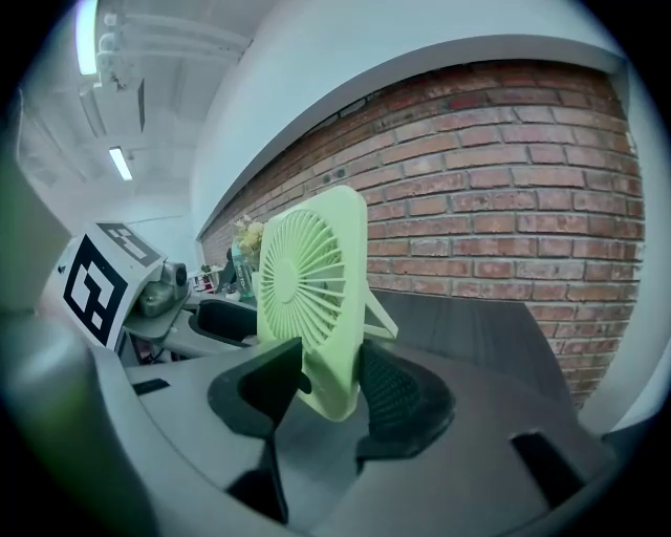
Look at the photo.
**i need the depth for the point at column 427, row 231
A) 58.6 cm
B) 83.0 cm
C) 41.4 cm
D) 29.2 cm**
C)

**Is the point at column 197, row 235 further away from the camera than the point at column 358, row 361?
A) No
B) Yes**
B)

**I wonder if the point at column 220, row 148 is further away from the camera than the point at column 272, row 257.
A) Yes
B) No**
A)

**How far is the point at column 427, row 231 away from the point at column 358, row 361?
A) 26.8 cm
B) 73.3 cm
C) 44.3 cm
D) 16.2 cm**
C)

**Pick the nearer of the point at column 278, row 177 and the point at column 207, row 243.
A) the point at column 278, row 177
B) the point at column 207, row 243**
A)

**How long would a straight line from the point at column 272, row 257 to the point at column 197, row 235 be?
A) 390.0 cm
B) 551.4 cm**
A)

